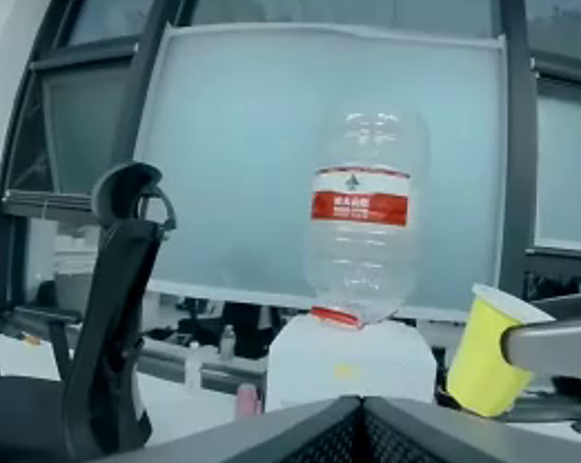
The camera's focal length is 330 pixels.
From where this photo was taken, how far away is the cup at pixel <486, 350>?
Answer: 185 millimetres
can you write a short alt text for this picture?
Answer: a robot gripper holds a cup in an office with a chair and a large upside-down bottle.
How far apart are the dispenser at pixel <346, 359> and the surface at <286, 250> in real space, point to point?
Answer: 817 millimetres
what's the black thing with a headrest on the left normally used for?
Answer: sitting on
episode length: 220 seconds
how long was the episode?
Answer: the episode was 220 seconds long.
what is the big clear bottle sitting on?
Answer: a white water dispenser
